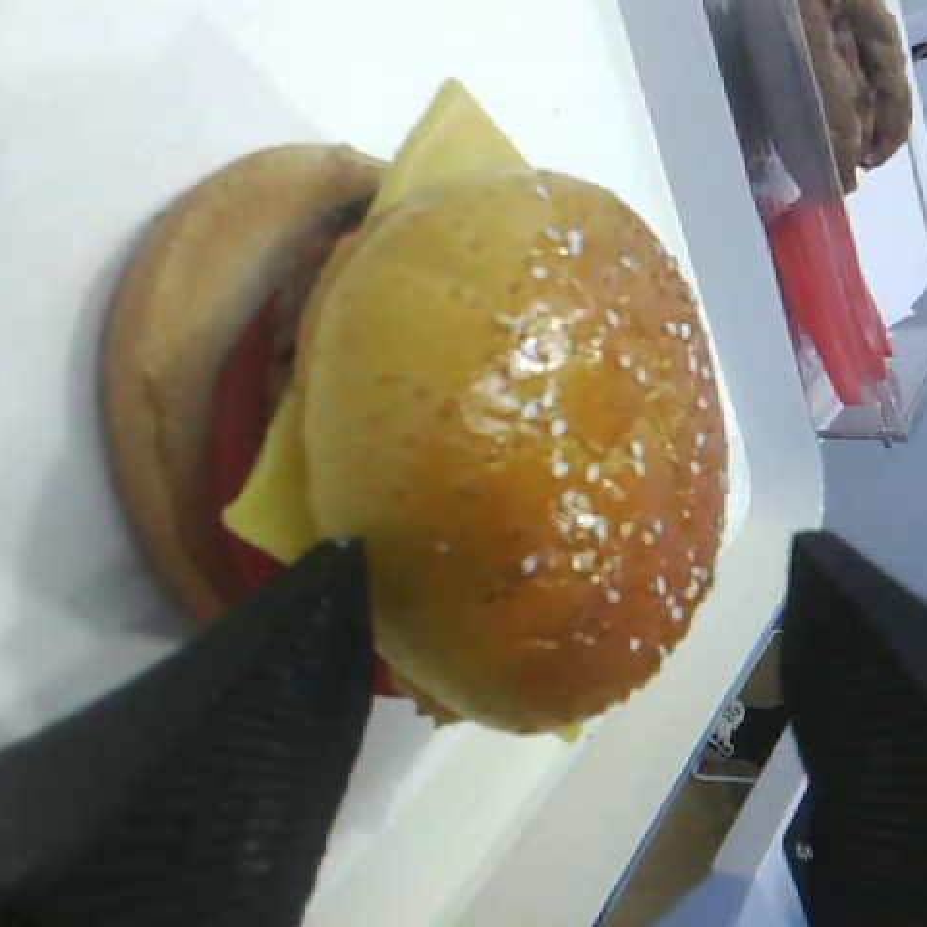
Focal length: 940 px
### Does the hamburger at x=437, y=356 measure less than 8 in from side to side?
yes

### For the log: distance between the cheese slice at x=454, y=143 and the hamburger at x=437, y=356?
Best guess: 2.3 in.

